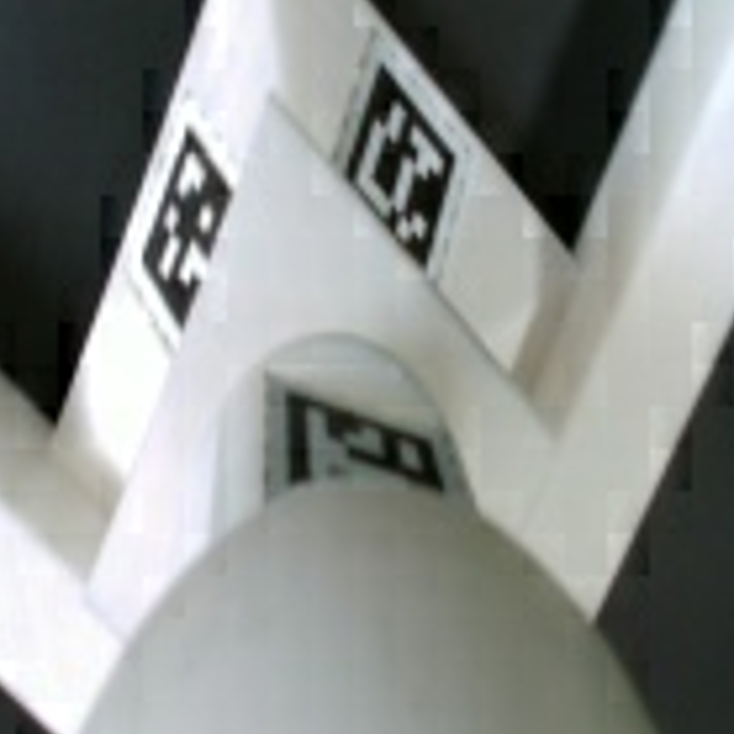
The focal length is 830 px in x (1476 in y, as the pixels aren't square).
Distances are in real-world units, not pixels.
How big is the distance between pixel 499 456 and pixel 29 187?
0.112m

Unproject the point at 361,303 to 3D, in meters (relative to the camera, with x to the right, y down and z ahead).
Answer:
(-0.001, -0.006, 0.129)

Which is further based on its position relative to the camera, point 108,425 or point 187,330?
point 108,425

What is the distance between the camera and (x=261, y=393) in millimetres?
102

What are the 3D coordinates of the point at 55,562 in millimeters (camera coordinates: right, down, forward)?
(-63, 22, 167)

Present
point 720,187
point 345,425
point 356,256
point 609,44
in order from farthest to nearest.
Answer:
1. point 609,44
2. point 720,187
3. point 356,256
4. point 345,425

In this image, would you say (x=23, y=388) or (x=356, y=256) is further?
(x=23, y=388)

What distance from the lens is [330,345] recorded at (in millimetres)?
112

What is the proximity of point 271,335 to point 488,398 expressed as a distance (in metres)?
0.035

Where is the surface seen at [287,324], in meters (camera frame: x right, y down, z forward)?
(-0.012, -0.004, 0.129)

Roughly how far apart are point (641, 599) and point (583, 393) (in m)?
0.058

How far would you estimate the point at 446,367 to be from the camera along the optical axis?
0.131 metres

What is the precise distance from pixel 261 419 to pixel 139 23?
0.101m

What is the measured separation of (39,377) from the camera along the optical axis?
0.621 ft

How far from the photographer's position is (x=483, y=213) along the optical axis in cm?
17.6

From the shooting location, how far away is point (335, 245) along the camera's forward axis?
127 millimetres

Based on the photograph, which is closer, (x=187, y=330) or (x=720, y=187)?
(x=187, y=330)

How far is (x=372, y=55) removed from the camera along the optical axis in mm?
171

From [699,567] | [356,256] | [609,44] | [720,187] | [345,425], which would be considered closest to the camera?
[345,425]

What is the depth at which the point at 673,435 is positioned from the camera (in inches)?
6.64

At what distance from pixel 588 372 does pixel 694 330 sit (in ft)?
0.069

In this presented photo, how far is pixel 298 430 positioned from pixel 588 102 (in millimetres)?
115

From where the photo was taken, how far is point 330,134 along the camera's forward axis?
0.165 m
